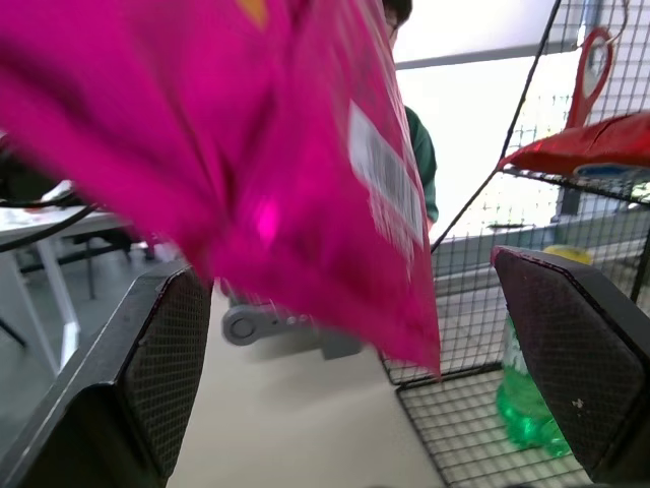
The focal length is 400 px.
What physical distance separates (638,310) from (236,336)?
358 millimetres

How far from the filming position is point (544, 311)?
81mm

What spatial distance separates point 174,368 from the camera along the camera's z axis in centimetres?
7.2

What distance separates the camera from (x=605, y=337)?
0.065 metres

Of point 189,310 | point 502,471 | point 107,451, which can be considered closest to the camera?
point 107,451

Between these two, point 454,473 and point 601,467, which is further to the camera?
point 454,473

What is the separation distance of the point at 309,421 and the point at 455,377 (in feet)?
0.471

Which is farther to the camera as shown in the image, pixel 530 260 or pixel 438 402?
pixel 438 402

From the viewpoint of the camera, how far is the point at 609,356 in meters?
0.064

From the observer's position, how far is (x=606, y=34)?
0.288 metres

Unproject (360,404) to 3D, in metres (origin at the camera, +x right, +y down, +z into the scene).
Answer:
(0.038, 0.145, 0.357)

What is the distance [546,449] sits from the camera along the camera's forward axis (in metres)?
0.293

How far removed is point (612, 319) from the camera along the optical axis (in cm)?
6.4

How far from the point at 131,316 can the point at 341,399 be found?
0.330 m

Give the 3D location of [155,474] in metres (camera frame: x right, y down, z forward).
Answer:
(-0.027, 0.039, 0.067)

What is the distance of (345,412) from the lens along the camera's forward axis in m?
0.349

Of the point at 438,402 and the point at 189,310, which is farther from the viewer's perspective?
the point at 438,402

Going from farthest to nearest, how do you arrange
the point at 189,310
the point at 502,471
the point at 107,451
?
the point at 502,471 → the point at 189,310 → the point at 107,451

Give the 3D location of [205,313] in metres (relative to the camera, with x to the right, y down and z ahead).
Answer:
(-0.026, 0.016, 0.091)

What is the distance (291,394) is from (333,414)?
1.85 inches

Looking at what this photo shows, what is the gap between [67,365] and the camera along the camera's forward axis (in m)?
0.060

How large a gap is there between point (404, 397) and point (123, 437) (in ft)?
1.107

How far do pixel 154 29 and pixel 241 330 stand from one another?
0.349 m
